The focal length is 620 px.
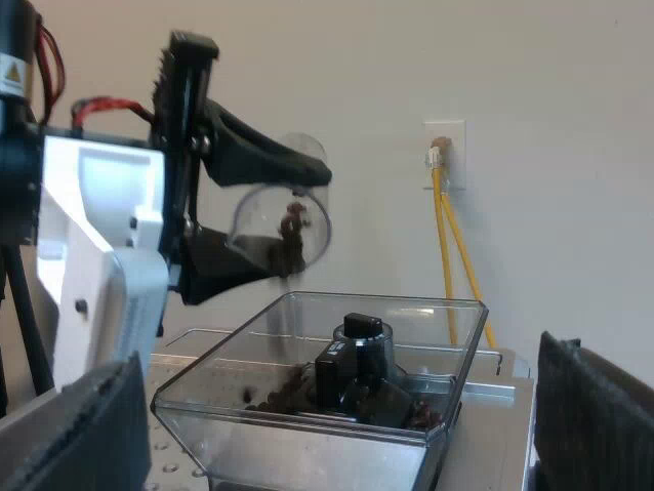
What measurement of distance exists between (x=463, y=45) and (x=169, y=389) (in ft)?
2.93

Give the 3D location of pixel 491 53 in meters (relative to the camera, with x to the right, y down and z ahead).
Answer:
(0.267, -0.311, 1.024)

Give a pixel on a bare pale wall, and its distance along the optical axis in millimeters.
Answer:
(553, 80), 1007 millimeters

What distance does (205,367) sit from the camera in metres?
0.32

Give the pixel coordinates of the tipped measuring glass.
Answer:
(256,219)

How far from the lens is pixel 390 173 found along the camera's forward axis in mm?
1128

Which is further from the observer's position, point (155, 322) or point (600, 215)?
point (600, 215)

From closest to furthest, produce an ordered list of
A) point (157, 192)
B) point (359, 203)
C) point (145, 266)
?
point (145, 266), point (157, 192), point (359, 203)

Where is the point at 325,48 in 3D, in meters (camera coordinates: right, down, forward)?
(-0.003, -0.345, 1.107)

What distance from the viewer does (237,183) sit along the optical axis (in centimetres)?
32.3

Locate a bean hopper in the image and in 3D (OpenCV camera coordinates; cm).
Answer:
(430, 337), at (6.7, 6.0, 40.3)

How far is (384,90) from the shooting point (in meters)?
1.09

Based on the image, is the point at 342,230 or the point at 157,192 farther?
the point at 342,230

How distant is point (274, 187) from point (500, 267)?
0.84 m

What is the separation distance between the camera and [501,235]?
1093 mm

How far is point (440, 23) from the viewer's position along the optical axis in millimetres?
1037

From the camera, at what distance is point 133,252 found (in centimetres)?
24.8

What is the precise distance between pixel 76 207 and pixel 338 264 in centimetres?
95.6

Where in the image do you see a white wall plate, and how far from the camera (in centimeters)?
(458, 134), 107.3 centimeters

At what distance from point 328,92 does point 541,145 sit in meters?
0.38

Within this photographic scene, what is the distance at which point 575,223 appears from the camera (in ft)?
3.44
